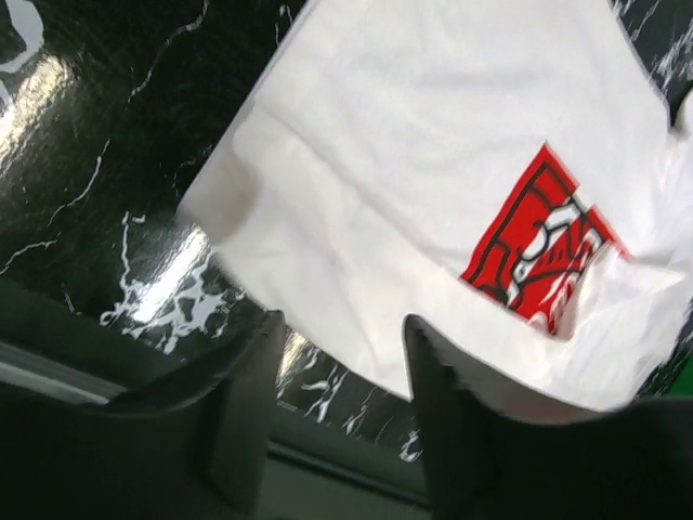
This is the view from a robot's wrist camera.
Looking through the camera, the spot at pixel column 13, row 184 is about 0.21 metres away.
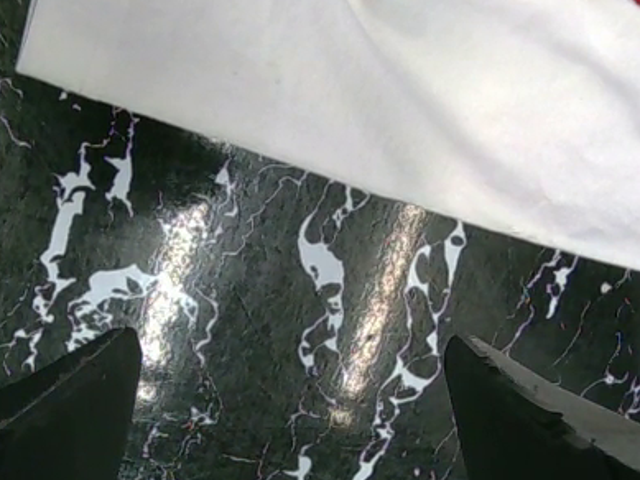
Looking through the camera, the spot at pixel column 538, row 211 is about 0.29 metres away.
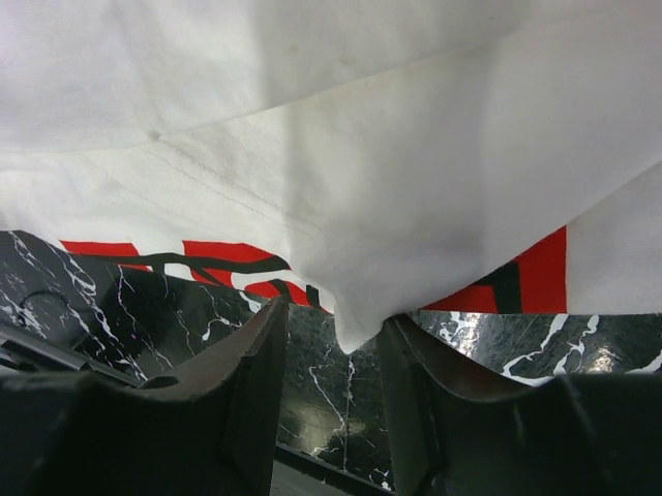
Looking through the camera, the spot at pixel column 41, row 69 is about 0.13 metres away.
